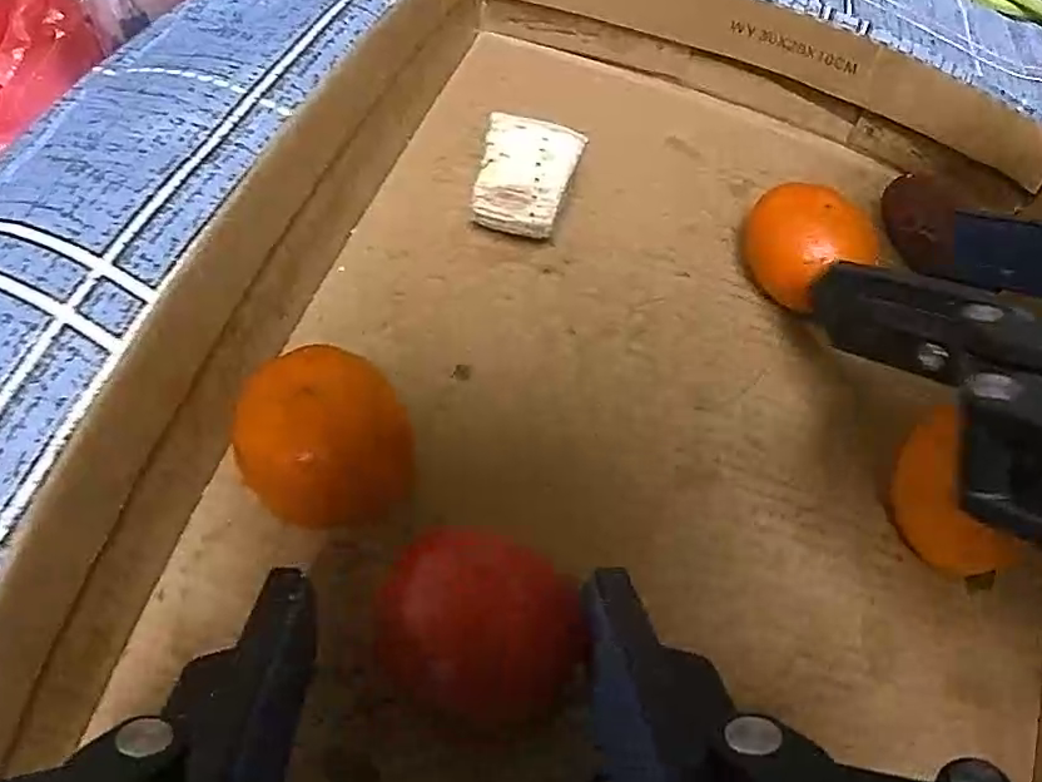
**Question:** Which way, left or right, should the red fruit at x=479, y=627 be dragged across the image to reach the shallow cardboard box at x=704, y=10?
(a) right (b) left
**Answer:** a

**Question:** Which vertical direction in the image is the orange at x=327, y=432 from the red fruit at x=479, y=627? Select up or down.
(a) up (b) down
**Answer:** a

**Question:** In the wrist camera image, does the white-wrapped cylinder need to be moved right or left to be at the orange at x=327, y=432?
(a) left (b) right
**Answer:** a

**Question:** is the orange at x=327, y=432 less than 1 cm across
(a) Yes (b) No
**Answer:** b

